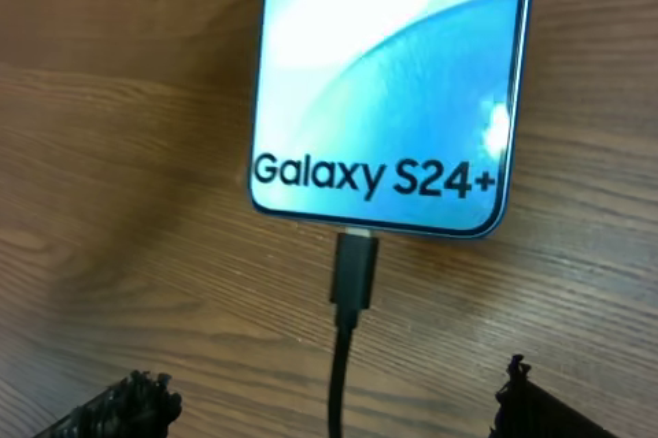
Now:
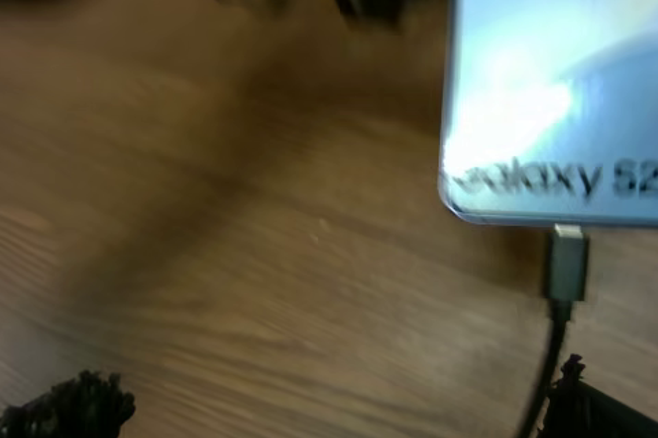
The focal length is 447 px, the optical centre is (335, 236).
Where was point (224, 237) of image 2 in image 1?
[207, 236]
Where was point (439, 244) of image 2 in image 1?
hidden
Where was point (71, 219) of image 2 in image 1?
[59, 233]
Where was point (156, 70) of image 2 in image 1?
[132, 75]
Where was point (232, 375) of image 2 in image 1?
[223, 377]
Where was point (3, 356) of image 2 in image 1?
[2, 376]
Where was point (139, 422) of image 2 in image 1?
hidden
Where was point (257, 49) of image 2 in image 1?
[228, 43]
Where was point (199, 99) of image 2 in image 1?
[175, 99]
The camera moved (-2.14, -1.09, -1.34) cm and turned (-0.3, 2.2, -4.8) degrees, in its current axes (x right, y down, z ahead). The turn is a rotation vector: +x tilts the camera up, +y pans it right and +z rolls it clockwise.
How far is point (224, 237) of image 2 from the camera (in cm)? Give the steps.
In image 1: (207, 236)
Lens distortion: small
Without the rotation = (207, 236) rotated by (0.3, -2.2, 4.8) degrees = (189, 222)
Parallax in x = 189 - 224 = -35 px
Pixels from centre = 189 - 335 = -146 px
Depth = (focal length * move right - pixels from centre * move ahead) / parallax = (447 * (-2.14) - (-146) * (-1.34)) / (-35) = (-956.58 - 195.64) / (-35) = -1152.22 / (-35) = 32.9 cm
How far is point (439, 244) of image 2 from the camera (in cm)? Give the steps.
In image 1: hidden, so can't triangulate
Depth: about 27.6 cm
